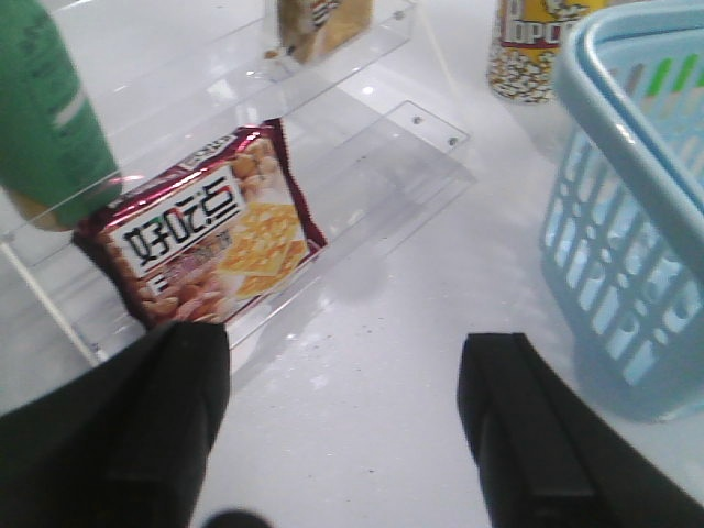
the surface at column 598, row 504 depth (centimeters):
7
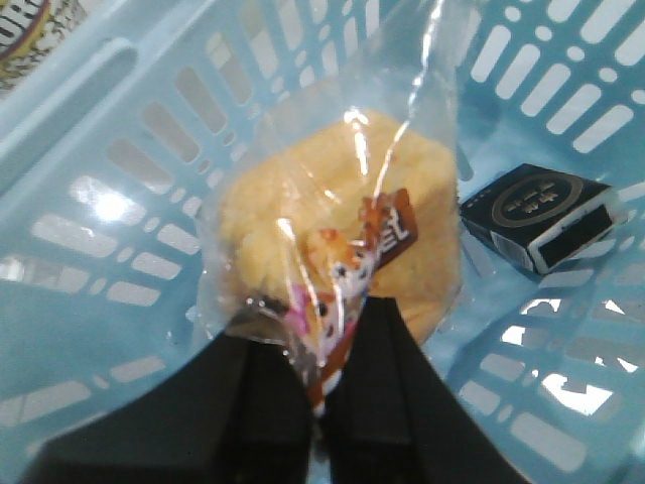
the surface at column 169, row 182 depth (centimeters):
24
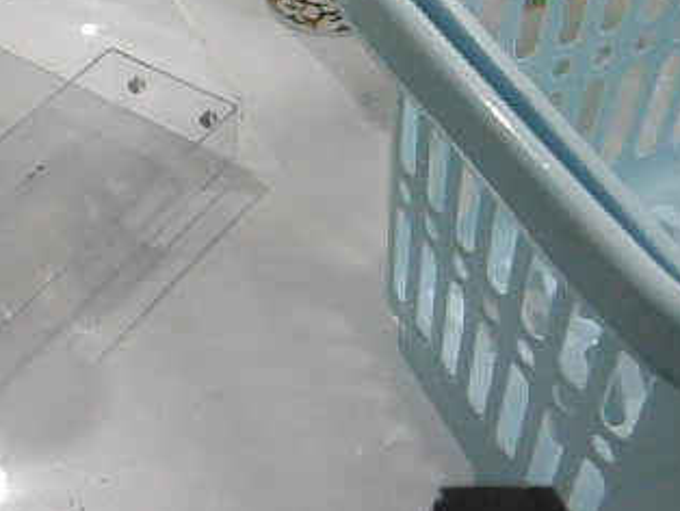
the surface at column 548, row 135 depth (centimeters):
26
